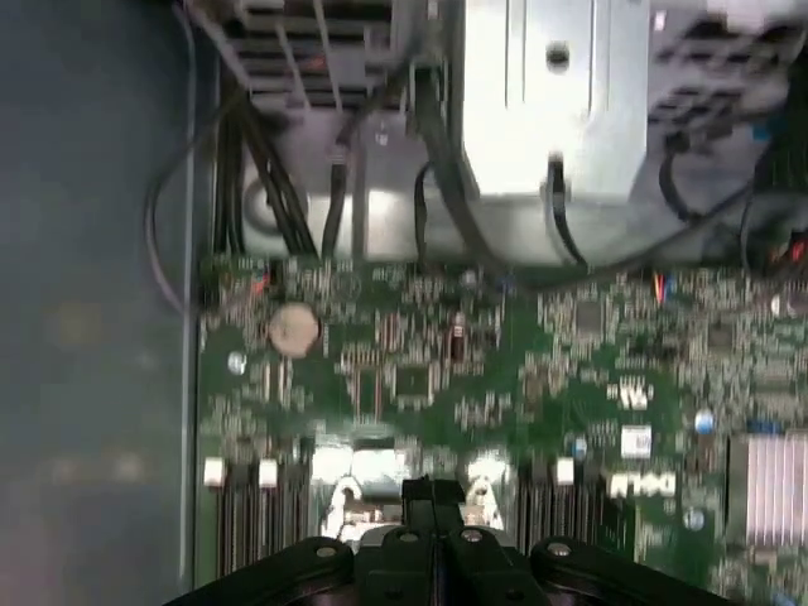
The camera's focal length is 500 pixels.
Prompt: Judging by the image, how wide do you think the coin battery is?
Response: 0.8 in

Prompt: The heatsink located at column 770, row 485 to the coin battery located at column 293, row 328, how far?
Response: Around 8.2 in.

